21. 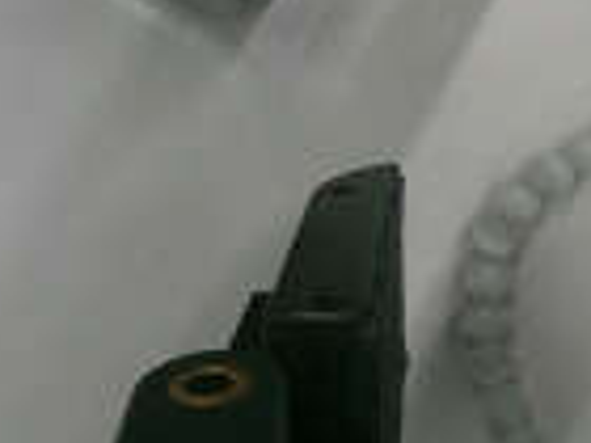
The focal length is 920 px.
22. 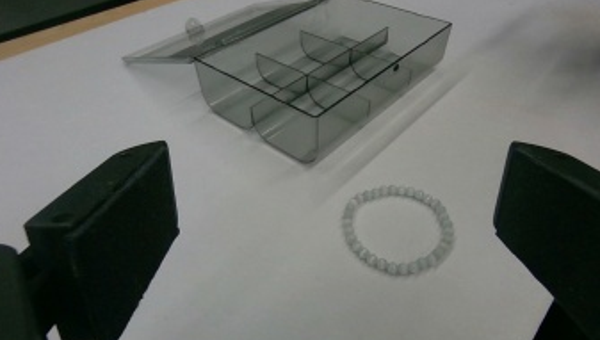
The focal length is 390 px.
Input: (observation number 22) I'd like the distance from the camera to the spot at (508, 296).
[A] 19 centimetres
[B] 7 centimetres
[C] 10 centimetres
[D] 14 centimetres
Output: [A]
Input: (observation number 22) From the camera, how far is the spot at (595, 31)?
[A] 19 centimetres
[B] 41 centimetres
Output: [B]
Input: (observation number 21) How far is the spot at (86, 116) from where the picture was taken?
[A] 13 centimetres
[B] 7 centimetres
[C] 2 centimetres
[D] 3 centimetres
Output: [A]
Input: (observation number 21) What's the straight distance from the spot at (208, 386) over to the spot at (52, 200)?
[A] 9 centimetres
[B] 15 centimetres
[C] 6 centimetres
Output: [C]
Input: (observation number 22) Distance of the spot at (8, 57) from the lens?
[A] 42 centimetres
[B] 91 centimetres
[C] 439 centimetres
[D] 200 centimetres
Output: [A]
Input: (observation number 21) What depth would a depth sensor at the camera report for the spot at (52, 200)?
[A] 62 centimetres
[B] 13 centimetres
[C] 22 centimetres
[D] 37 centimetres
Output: [B]
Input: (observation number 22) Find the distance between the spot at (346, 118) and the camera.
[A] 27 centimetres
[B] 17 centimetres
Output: [A]
